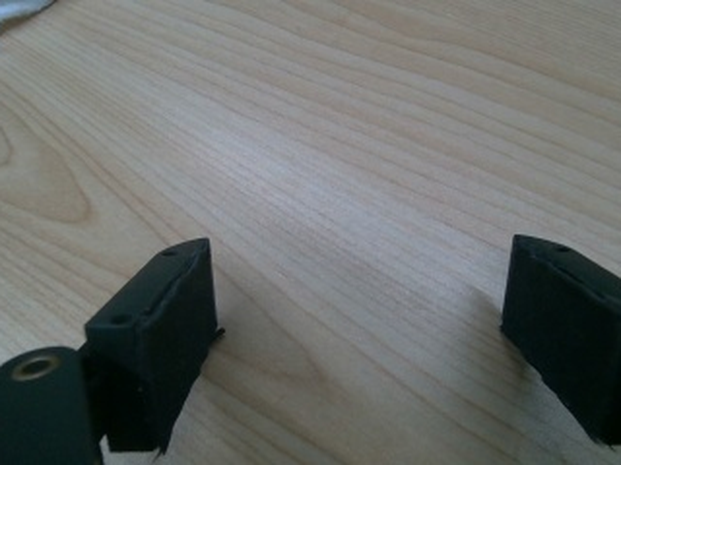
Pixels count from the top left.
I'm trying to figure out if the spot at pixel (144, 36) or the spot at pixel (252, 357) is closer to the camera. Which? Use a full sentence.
Of the spot at pixel (144, 36) and the spot at pixel (252, 357), the lower depth value goes to the spot at pixel (252, 357).
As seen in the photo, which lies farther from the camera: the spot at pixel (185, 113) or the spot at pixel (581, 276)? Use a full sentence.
Depth comparison of the spot at pixel (185, 113) and the spot at pixel (581, 276): the farther is the spot at pixel (185, 113).
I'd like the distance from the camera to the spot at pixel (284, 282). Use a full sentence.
The camera's distance to the spot at pixel (284, 282) comes out to 11.1 cm.
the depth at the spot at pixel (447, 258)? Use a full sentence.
The distance from the camera to the spot at pixel (447, 258) is 11.3 cm.
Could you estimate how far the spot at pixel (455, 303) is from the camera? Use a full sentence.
In camera coordinates, the spot at pixel (455, 303) has a depth of 10.7 cm.
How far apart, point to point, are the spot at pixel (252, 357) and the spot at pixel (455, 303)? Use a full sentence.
The Euclidean distance from the spot at pixel (252, 357) to the spot at pixel (455, 303) measures 5.2 cm.
